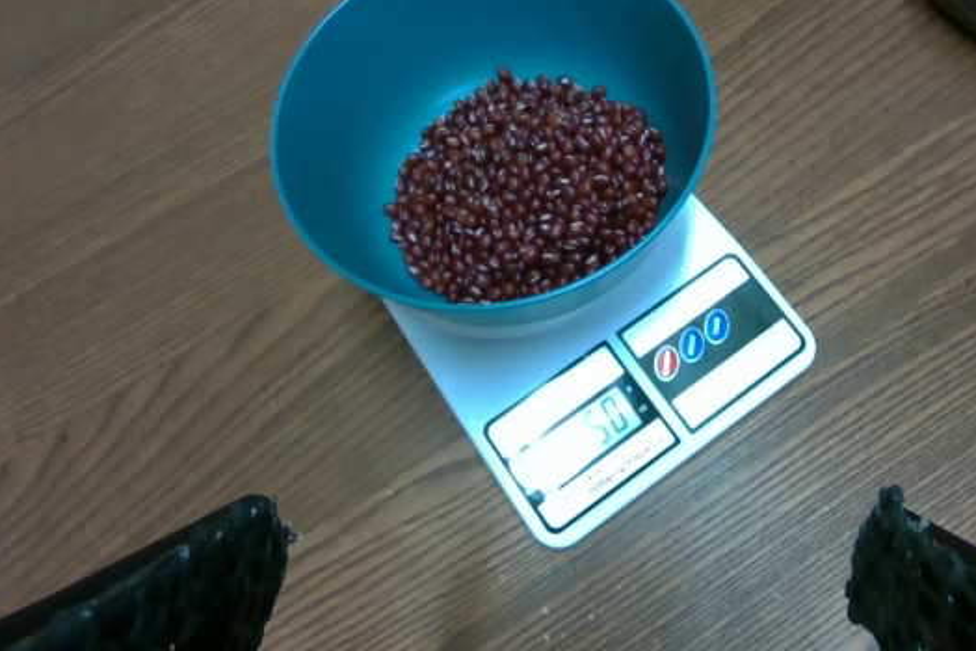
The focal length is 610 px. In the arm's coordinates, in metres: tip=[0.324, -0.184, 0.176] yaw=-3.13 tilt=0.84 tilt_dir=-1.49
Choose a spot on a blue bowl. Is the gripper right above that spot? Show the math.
Blue bowl: pixel (417, 38)
Going straight down, the gripper lands at: (607, 550)
Offset right in the image ≈ -0.081 m
Offset up in the image ≈ 0.217 m
Image right, in the arm's axes = (cos(yaw), sin(yaw)) = (cos(-3.13), sin(-3.13)) = (-1.000, -0.012)
Image up, in the arm's axes = (-sin(yaw), cos(yaw)) = (0.012, -1.000)
Move = offset right × image right + offset up × image up = -0.081 × (-1.000, -0.012) + 0.217 × (0.012, -1.000) = (0.084, -0.216) m
Target = tip + move = (0.324, -0.184) + (0.084, -0.216) = (0.408, -0.400) m
Length of the move = √(0.084² + (-0.216)²) = 0.232 m
Lined up (within 0.02 m)? 0.232 ≥ 0.02, so no
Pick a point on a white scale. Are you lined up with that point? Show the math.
White scale: pixel (595, 397)
Going straight down, the gripper lands at: (607, 550)
Offset right in the image ≈ -0.004 m
Offset up in the image ≈ 0.064 m
Image right, in the arm's axes = (cos(yaw), sin(yaw)) = (cos(-3.13), sin(-3.13)) = (-1.000, -0.012)
Image up, in the arm's axes = (-sin(yaw), cos(yaw)) = (0.012, -1.000)
Move = offset right × image right + offset up × image up = -0.004 × (-1.000, -0.012) + 0.064 × (0.012, -1.000) = (0.005, -0.064) m
Target = tip + move = (0.324, -0.184) + (0.005, -0.064) = (0.329, -0.248) m
Length of the move = √(0.005² + (-0.064)²) = 0.064 m
Lined up (within 0.02 m)? 0.064 ≥ 0.02, so no
